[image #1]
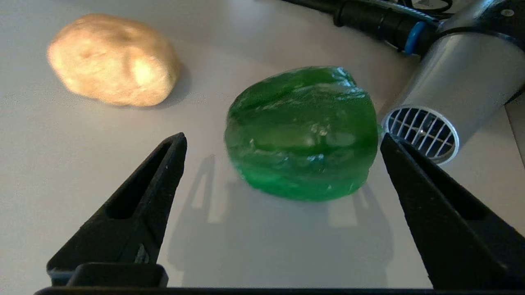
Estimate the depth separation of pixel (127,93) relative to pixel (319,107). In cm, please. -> 6.0cm
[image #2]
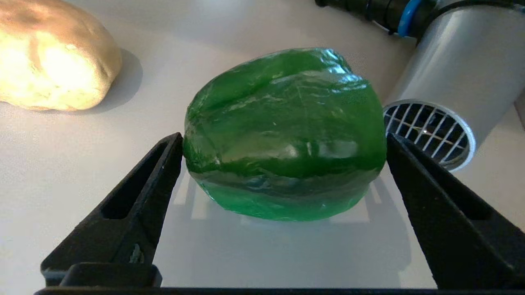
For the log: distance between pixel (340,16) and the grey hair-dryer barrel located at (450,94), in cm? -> 16.8cm
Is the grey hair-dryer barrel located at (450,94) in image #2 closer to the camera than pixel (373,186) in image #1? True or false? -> true
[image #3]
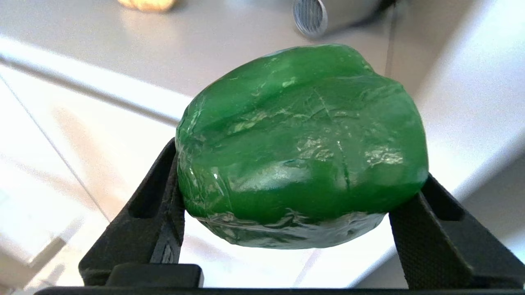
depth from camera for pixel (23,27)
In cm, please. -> 33.5cm
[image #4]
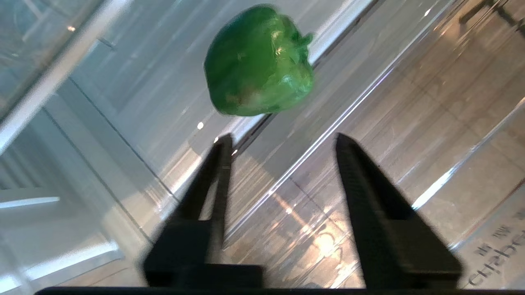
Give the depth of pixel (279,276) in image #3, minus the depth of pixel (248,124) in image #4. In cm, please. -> 20.4cm
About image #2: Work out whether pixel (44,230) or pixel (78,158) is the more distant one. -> pixel (78,158)
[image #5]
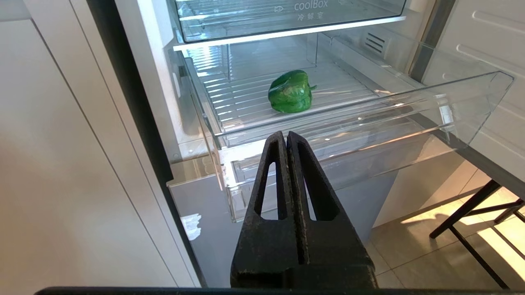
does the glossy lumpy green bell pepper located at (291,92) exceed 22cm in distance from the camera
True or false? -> true
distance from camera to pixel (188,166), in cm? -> 50.9cm
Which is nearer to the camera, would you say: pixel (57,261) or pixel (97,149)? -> pixel (97,149)
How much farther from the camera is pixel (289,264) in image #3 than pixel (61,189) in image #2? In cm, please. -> 26.9cm
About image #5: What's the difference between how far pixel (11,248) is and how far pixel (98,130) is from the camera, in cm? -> 7.5cm
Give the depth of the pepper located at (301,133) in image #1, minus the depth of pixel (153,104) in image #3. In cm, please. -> -15.4cm
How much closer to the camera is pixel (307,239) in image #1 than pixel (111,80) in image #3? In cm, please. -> 11.6cm
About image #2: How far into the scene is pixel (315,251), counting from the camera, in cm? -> 13.8cm
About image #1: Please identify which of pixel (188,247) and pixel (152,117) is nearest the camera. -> pixel (188,247)
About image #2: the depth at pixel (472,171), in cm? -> 17.6cm
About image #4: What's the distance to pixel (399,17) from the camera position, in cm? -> 24.0cm
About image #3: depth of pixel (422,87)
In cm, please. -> 16.4cm
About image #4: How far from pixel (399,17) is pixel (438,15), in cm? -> 3.3cm
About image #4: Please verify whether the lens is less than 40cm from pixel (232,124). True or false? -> true
